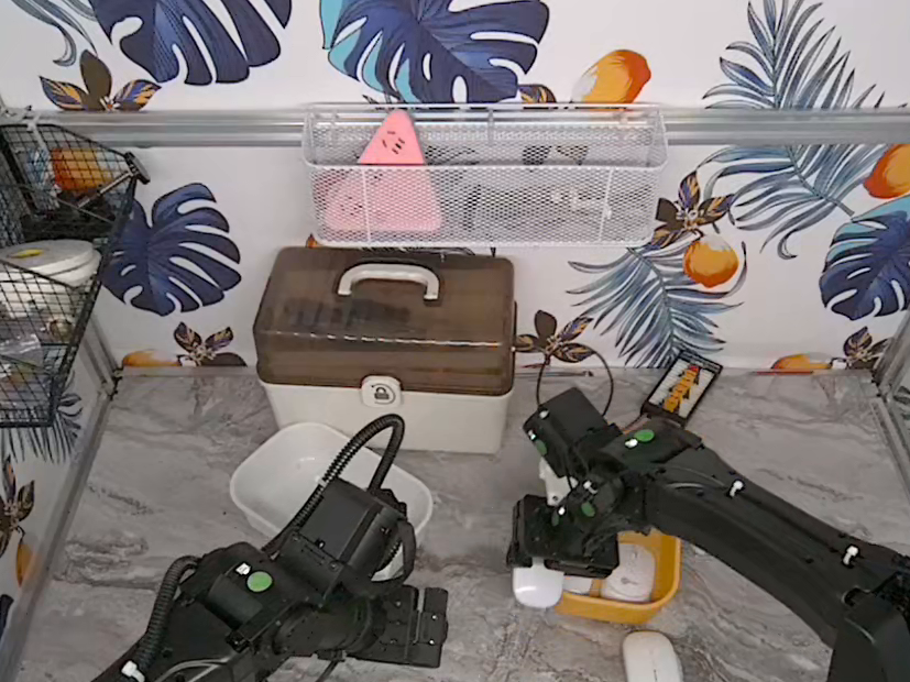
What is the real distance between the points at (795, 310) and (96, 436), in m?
1.033
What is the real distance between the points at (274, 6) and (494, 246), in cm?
39.7
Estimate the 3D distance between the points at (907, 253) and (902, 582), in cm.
74.4
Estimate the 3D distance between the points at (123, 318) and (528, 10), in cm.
70.6
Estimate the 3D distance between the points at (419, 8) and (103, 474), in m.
0.714
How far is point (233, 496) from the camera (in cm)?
101.1
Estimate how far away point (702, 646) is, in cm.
95.9
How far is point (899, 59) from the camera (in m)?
0.914
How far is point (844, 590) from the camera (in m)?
0.518
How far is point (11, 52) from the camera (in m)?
0.894
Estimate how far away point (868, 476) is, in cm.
111.8
